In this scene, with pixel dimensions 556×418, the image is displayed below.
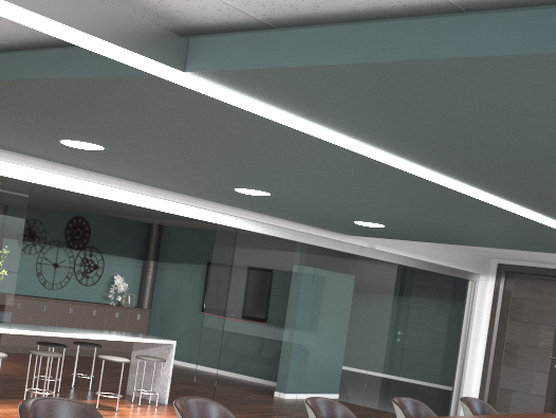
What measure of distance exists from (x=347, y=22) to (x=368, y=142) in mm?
1243

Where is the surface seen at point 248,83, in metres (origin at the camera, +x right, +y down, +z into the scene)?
(-0.10, -0.41, 3.12)

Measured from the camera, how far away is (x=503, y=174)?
4.30m

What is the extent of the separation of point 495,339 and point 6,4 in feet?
33.9

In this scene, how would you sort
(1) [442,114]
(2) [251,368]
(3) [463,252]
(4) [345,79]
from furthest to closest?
(3) [463,252]
(2) [251,368]
(1) [442,114]
(4) [345,79]

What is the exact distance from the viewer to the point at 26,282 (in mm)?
13565

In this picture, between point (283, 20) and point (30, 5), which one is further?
point (283, 20)

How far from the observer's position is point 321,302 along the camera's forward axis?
9.28 metres

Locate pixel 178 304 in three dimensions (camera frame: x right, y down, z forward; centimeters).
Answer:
(-163, 155, 1515)

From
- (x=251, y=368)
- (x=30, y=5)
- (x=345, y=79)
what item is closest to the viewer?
(x=30, y=5)

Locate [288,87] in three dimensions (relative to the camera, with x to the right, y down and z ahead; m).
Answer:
(0.03, -0.39, 3.11)

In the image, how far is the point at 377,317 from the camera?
33.4 ft

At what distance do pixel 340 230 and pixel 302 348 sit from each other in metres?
1.23

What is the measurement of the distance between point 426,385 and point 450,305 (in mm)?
1046

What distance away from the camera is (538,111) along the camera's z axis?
9.86 ft

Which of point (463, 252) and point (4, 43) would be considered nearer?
point (4, 43)

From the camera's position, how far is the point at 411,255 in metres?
10.5

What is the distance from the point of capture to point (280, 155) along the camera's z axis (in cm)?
461

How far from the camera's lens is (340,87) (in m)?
3.02

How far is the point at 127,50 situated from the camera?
9.43ft

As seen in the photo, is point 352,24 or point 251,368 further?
point 251,368

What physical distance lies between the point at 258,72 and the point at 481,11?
74 cm

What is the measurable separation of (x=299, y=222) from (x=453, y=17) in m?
6.10
